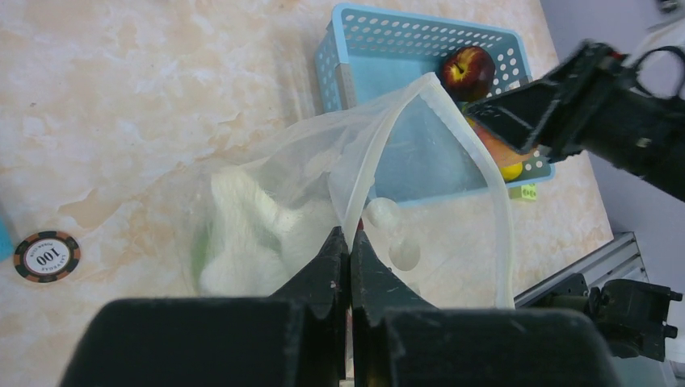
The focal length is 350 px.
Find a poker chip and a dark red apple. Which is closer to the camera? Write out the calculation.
Poker chip: pixel (48, 251), depth ≈ 26.9 cm
Dark red apple: pixel (467, 72), depth ≈ 45.2 cm
Depths: 26.9 < 45.2
Answer: poker chip
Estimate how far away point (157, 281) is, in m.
0.303
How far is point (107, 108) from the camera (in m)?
0.307
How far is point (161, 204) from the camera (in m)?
0.314
